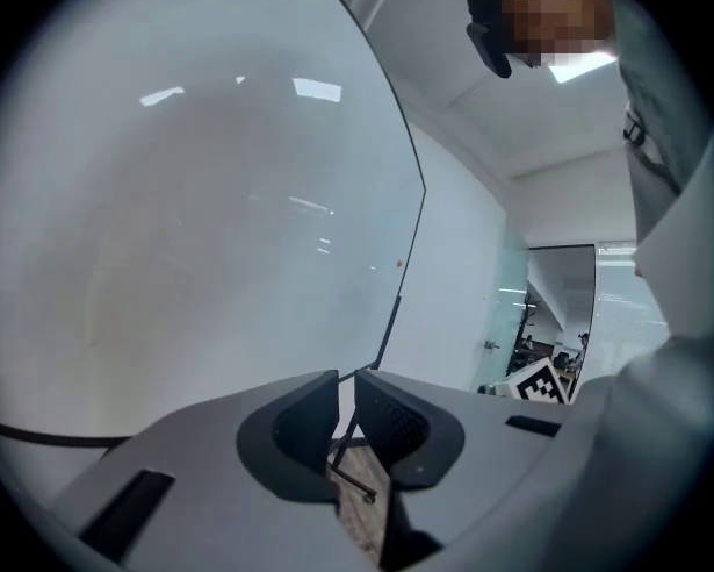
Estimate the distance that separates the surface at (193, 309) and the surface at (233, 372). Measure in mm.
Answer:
117 mm
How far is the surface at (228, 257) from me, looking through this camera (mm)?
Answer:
179 mm
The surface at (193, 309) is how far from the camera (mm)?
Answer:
155 mm
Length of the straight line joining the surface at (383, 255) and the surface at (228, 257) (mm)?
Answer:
449 mm
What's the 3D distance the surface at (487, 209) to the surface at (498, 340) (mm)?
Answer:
1437 mm
